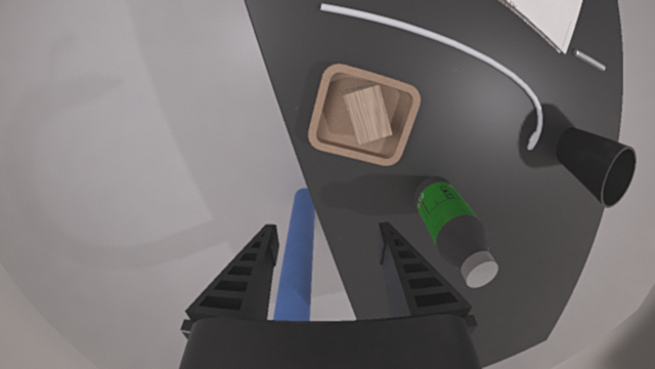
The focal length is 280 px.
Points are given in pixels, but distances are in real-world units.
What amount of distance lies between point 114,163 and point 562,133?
154.7 cm

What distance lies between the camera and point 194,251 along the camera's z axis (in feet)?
4.22

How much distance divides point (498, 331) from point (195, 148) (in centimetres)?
117.5

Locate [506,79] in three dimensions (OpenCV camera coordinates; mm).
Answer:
(198, -116, 248)

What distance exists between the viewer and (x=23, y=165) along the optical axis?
3.380 ft

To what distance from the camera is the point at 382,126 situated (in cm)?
24.3

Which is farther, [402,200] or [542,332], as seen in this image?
[542,332]

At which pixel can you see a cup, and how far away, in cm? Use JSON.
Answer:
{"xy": [597, 162], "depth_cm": 20.5}

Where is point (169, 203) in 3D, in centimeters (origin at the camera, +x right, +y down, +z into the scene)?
(-74.0, 8.9, 115.3)

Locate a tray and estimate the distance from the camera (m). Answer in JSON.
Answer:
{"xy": [339, 121], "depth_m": 0.271}

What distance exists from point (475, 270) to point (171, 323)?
6.978ft

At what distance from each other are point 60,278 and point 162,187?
1.80m

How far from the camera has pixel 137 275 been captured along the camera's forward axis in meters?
1.40

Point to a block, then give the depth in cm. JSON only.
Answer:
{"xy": [366, 112], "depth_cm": 23.7}

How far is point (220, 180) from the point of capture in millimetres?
1102

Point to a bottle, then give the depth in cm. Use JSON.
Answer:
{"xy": [455, 231], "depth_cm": 22.1}

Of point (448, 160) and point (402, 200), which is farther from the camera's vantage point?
point (402, 200)

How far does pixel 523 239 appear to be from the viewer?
0.35 m

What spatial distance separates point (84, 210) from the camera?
118.0 centimetres

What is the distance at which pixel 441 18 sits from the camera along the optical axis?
0.22m

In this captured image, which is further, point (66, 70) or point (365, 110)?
point (66, 70)
